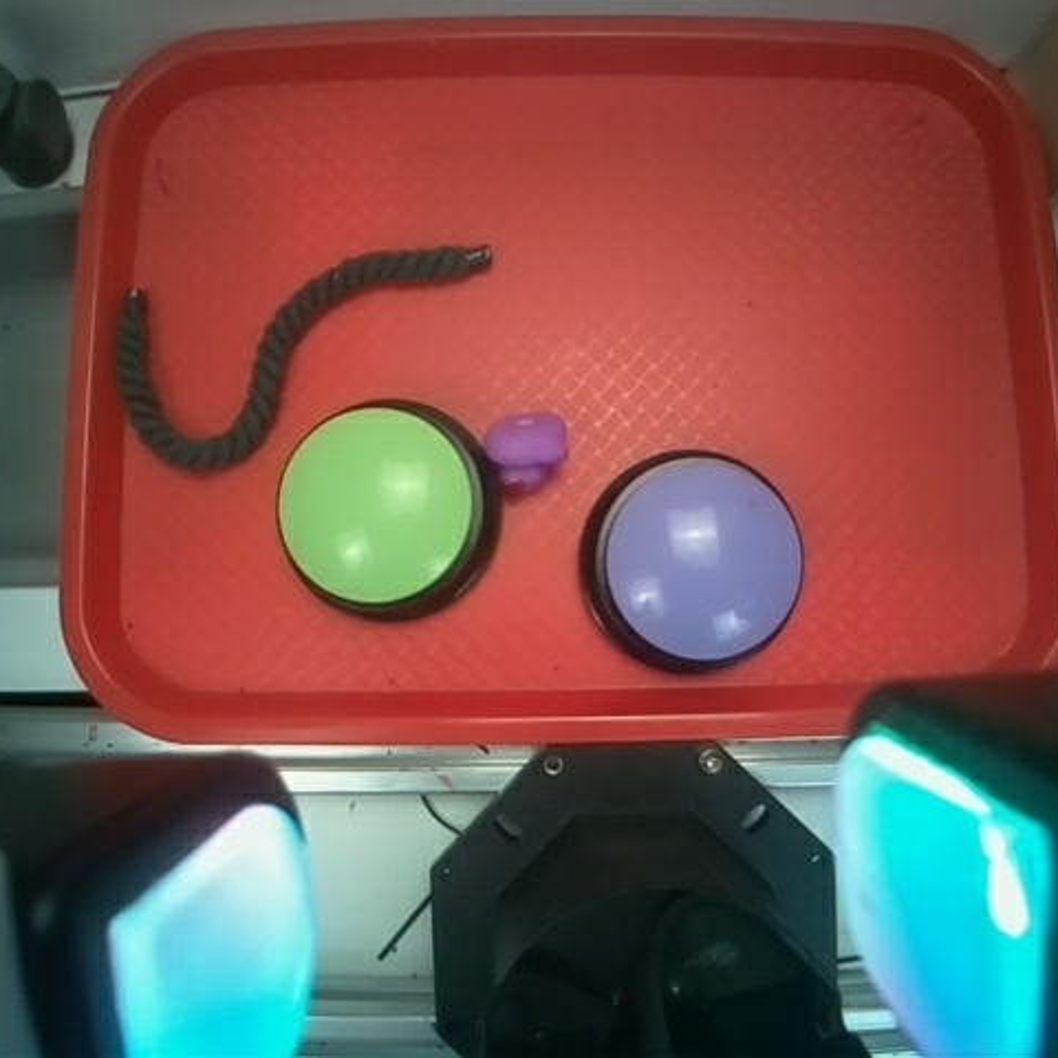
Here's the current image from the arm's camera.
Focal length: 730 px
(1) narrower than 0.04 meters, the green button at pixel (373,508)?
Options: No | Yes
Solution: No
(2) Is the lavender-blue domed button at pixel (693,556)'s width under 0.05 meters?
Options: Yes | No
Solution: No
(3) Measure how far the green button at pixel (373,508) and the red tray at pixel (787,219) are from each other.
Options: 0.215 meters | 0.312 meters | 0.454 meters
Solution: 0.215 meters
